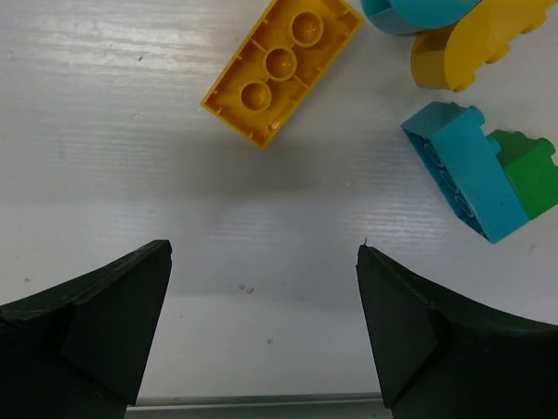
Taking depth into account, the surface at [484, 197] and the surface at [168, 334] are 182 mm apart.
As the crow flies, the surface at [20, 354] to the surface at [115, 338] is 39 mm.
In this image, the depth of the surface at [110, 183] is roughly 175 mm.
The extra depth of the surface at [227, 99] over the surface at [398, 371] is 49 mm.
